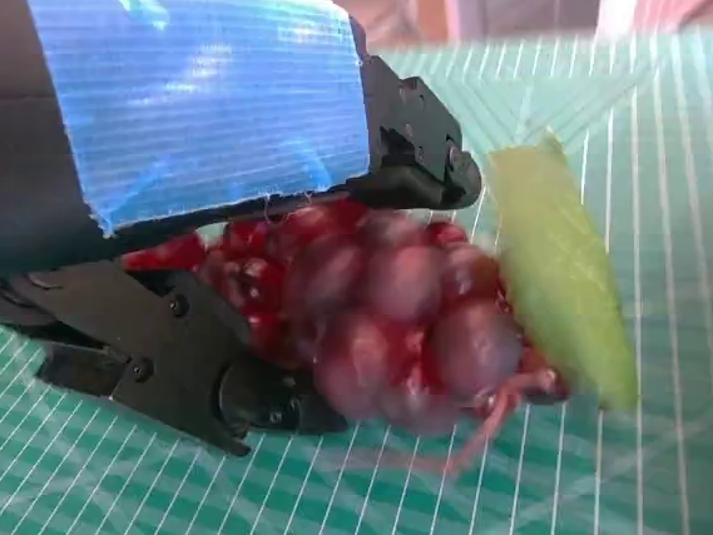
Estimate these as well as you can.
Say the depth of point column 103, row 524. Answer in a sentence. The depth is 14.8 cm.
Say the depth of point column 698, row 421. Answer in a sentence. The depth is 12.8 cm.
Say the depth of point column 622, row 129. Answer in a sentence. The depth is 22.6 cm.
Say the depth of point column 649, row 445. Answer in a sentence. The depth is 12.7 cm.
Say the depth of point column 648, row 253. Answer in a sentence. The depth is 17.2 cm.
Say the depth of point column 45, row 511. Answer in a sentence. The depth is 15.5 cm.
Please verify whether the lens is less than 20 cm from point column 627, row 75. (yes/no) no
